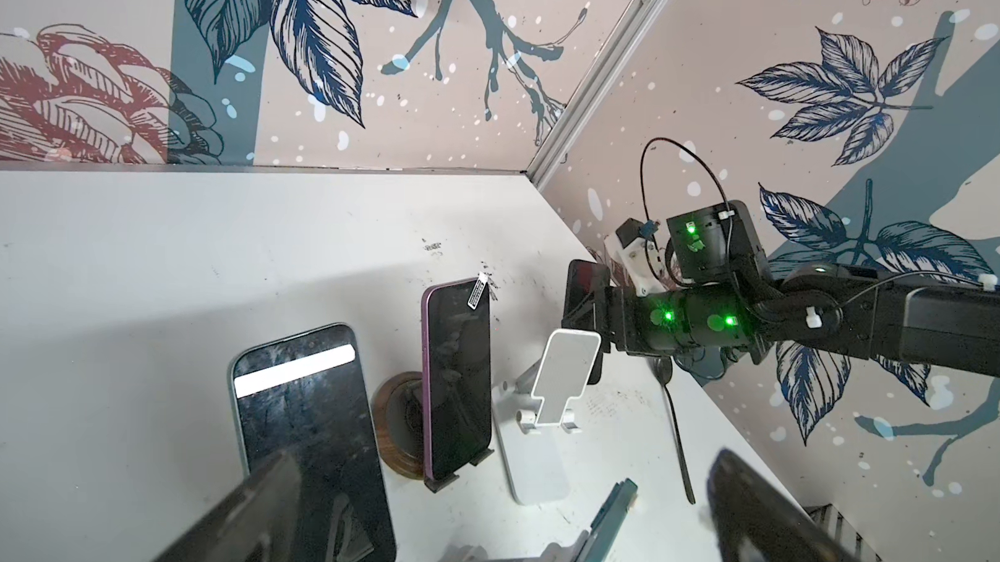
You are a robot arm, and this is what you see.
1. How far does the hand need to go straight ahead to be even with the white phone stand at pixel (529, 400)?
Around 25 cm forward.
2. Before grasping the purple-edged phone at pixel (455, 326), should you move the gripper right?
No.
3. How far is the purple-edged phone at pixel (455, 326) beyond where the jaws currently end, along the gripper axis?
That'd be 21 cm.
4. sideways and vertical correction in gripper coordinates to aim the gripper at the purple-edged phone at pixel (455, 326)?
The in-plane displacement from the gripper axis to the purple-edged phone at pixel (455, 326) amounts to 3 cm left and 13 cm down.
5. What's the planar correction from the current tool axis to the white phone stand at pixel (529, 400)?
To line the gripper up with the white phone stand at pixel (529, 400) in its own frame, it should move 3 cm right and 25 cm down.
